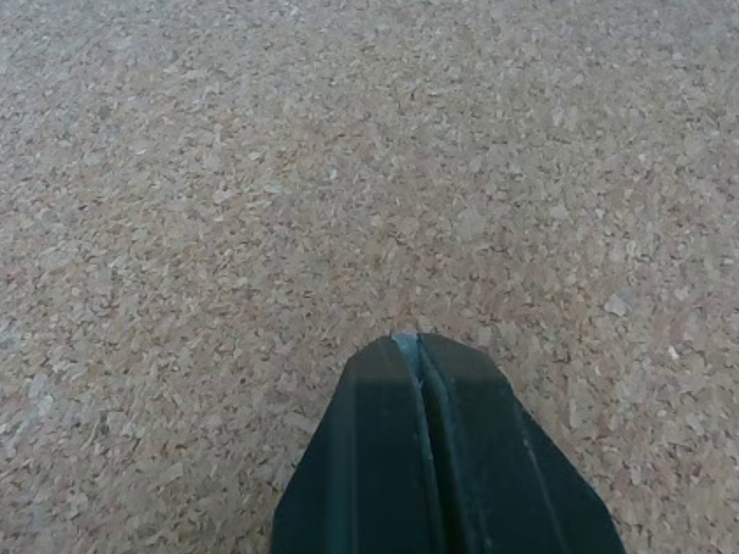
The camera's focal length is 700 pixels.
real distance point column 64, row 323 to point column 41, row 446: 0.9 in
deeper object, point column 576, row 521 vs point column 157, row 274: point column 157, row 274
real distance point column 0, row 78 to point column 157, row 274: 3.0 in
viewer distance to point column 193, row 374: 4.2 in
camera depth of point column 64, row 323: 4.4 in
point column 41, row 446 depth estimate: 3.9 in
